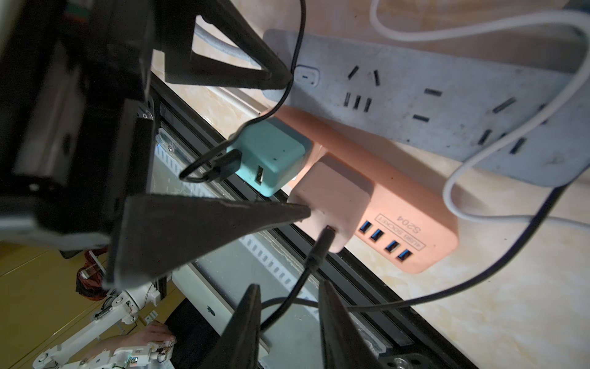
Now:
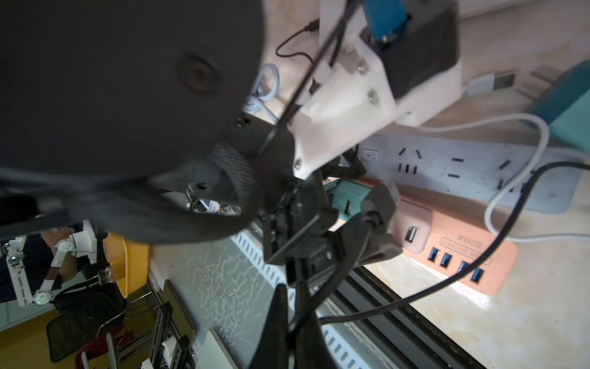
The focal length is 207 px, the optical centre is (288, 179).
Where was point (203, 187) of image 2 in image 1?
moved
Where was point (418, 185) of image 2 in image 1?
[369, 129]
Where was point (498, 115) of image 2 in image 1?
[527, 2]
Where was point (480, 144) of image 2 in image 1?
[476, 66]
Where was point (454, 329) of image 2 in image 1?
[387, 274]
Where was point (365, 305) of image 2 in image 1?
[307, 246]
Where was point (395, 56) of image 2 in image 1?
moved
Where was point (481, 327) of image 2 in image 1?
[413, 277]
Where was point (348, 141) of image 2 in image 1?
moved
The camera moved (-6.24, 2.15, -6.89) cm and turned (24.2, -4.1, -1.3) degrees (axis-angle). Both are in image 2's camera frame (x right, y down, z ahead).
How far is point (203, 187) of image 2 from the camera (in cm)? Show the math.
In image 1: it moved, so can't triangulate
Depth by eye ≈ 12.4 cm
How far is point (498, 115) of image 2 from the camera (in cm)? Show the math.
In image 1: (527, 2)
Lens distortion: small, but non-square pixels can throw off triangulation
Depth by eye ≈ 17.9 cm
